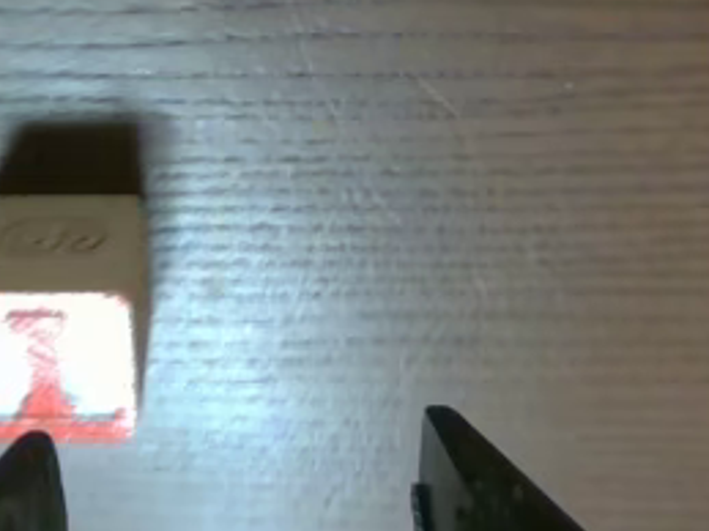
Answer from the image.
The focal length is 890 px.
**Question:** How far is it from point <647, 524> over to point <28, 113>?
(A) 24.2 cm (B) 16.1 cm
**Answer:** B

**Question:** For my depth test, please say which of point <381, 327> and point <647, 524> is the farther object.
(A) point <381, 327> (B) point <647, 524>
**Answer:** B

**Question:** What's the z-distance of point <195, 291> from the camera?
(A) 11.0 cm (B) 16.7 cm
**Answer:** B

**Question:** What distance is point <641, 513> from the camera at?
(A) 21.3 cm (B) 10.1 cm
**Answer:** A

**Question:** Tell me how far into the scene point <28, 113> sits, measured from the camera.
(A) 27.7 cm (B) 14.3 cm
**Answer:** B

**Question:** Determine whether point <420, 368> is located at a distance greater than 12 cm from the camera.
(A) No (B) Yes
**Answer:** B

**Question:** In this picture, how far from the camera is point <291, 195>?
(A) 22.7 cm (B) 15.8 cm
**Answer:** B

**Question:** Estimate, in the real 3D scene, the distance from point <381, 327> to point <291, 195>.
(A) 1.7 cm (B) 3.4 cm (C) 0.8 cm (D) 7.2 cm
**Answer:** B

